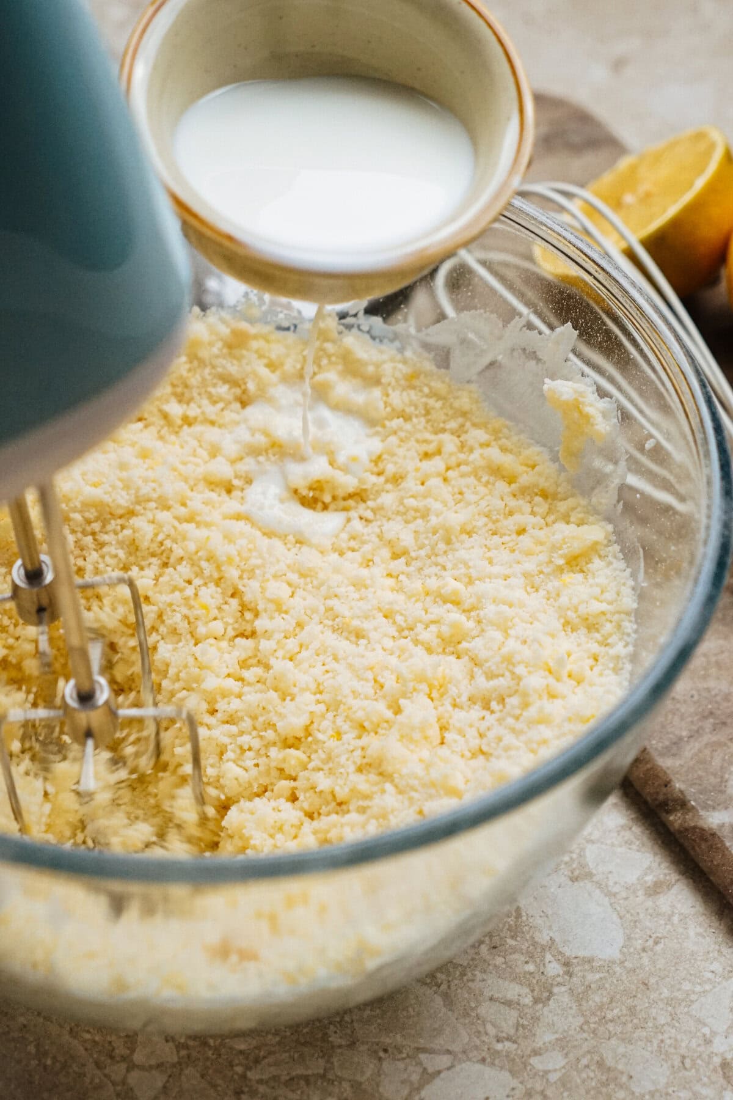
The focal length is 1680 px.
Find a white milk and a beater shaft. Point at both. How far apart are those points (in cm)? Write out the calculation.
White milk: at (325, 162), depth ≈ 49.9 cm
Beater shaft: at (67, 594), depth ≈ 46.4 cm
Gap in the image plane ≈ 14.5 cm
Depth gap = 49.9 - 46.4 = 3.5 cm
Total distance = √(gap in the image plane² + depth gap²) = √(14.5² + 3.5²) = 14.9 cm
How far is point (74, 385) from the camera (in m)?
0.381
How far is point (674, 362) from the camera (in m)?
0.553
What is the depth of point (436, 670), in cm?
54.7
